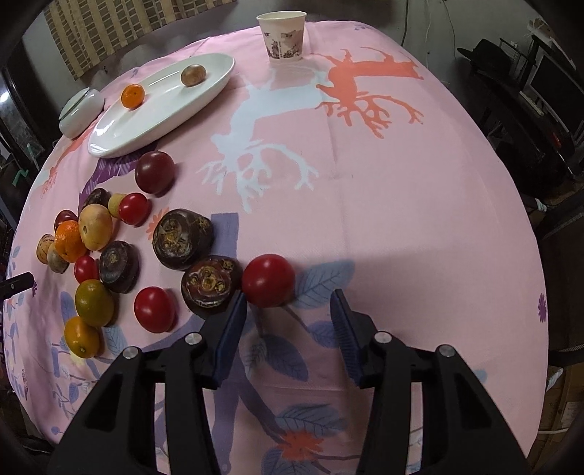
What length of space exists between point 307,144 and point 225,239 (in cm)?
10.7

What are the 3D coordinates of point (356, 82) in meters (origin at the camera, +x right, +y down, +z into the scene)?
(0.080, -0.186, 0.211)

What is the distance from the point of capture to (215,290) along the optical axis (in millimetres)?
127

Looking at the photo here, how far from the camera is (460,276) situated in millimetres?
122

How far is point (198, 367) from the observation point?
0.06 metres

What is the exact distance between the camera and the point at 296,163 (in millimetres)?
178

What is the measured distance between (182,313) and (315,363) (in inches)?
3.85

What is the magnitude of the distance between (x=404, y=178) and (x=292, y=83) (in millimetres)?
183

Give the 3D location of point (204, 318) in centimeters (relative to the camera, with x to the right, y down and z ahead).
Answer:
(-5.4, 5.0, 12.8)

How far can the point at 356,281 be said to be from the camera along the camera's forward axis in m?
0.14

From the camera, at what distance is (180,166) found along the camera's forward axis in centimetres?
19.9

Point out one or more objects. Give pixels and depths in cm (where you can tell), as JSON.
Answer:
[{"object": "white lidded bowl", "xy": [80, 113]}, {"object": "red tomato", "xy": [268, 279], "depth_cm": 11.6}, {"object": "dark chestnut", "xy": [210, 287], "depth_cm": 12.8}, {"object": "white oval plate", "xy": [145, 121], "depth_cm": 24.8}, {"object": "paper cup", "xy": [283, 35]}, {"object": "brown fruit", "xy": [193, 74], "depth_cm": 25.0}]

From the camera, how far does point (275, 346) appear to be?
5.06 inches

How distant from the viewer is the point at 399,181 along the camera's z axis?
157 millimetres

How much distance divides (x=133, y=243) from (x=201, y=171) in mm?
94

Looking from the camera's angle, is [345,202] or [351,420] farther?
[345,202]

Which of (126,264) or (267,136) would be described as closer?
(126,264)

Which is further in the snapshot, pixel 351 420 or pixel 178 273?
pixel 178 273
